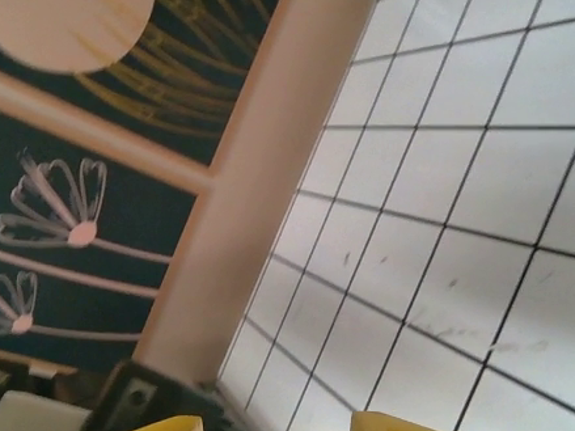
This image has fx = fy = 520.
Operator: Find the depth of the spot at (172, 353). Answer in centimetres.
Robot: 79.4 cm
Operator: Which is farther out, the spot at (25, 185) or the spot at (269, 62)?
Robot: the spot at (269, 62)
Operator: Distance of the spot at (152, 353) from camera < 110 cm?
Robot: yes
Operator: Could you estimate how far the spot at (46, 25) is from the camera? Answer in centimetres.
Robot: 66.8 cm
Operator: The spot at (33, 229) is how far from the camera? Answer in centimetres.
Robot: 68.5 cm
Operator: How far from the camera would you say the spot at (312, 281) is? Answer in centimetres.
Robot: 64.8 cm
